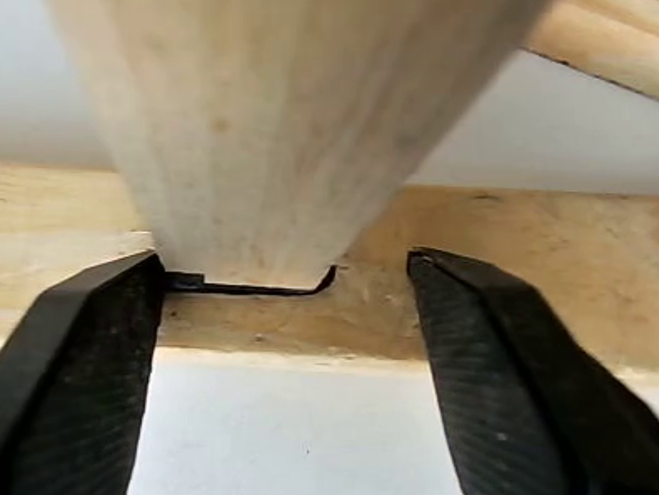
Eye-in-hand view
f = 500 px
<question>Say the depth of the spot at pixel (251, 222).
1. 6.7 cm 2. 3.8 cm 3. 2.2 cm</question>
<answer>1</answer>
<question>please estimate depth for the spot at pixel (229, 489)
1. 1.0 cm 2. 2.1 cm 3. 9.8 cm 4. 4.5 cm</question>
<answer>3</answer>
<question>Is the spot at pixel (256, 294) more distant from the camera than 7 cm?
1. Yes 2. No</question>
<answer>1</answer>
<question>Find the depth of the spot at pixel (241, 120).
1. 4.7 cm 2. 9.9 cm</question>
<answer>1</answer>
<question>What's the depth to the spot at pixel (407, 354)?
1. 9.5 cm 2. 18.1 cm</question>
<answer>1</answer>
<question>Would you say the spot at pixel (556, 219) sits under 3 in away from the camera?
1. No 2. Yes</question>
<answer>1</answer>
